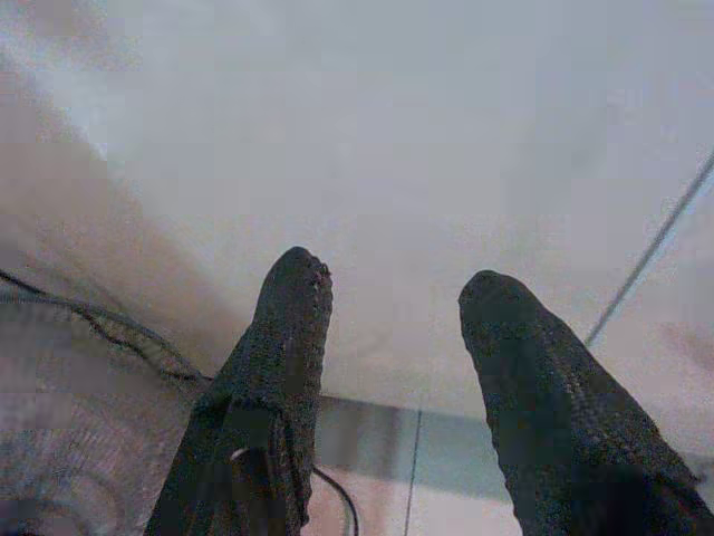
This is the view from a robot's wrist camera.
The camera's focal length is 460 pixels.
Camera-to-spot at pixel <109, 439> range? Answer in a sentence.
The spot at pixel <109, 439> lies at roughly 16.3 in from the camera.

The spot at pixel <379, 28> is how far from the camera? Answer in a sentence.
Along the camera's viewing axis, the spot at pixel <379, 28> is 6.1 in out.

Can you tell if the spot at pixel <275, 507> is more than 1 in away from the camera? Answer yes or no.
yes

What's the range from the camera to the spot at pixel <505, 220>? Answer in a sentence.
The range from the camera to the spot at pixel <505, 220> is 8.9 in.

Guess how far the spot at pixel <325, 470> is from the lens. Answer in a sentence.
The spot at pixel <325, 470> is at a depth of 25.8 in.

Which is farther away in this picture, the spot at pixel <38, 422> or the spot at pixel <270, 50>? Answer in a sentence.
Out of the spot at pixel <38, 422> and the spot at pixel <270, 50>, the one further from the camera is the spot at pixel <38, 422>.

